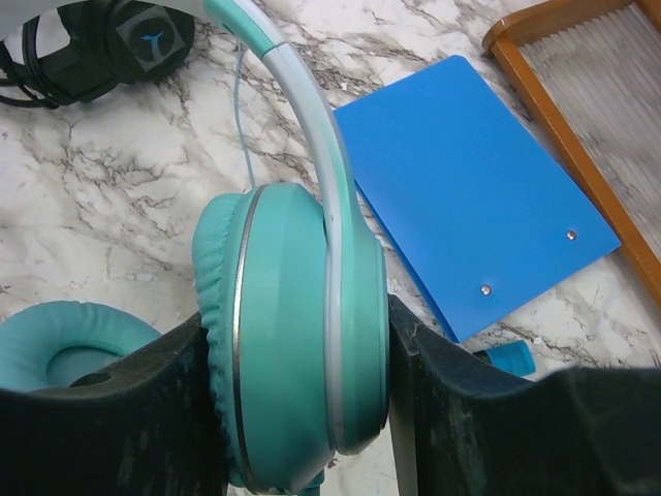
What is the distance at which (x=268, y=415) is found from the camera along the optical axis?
0.087 meters

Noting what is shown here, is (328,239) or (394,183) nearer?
(328,239)

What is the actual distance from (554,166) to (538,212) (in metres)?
0.048

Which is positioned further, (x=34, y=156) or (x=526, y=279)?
(x=34, y=156)

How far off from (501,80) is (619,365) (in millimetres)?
274

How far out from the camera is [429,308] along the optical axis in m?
0.327

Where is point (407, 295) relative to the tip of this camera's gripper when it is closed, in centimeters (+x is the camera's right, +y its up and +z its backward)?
(6.6, -1.6, -18.1)

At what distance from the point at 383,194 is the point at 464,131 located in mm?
97

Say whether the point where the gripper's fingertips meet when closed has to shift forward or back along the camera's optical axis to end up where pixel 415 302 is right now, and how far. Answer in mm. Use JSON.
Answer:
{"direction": "forward", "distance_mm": 179}

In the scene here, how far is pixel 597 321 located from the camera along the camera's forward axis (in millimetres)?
330

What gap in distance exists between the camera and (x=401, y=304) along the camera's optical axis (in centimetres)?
12.7

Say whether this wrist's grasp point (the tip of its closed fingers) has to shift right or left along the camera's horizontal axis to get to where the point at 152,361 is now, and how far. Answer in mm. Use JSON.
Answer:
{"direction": "left", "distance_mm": 33}

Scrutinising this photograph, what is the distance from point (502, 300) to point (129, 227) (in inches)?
12.04

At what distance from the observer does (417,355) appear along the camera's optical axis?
0.086m

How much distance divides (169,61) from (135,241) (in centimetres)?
15.8

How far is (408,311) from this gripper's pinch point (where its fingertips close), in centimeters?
4.1

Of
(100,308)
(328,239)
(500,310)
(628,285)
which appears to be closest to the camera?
(328,239)

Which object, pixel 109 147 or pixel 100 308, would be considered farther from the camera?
pixel 109 147

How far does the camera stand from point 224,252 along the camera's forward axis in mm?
100

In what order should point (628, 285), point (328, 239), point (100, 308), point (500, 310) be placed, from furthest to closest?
point (628, 285), point (500, 310), point (100, 308), point (328, 239)

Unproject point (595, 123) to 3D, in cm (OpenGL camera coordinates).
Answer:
(24.8, 12.1, -37.9)

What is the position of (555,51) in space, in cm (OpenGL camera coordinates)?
(22.1, 19.9, -39.9)

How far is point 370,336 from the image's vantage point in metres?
0.096

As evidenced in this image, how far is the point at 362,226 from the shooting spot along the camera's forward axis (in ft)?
0.344

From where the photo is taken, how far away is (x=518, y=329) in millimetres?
325

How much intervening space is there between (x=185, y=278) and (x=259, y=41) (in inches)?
10.18

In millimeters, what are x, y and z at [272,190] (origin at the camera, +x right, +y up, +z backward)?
(-17, 16, -109)
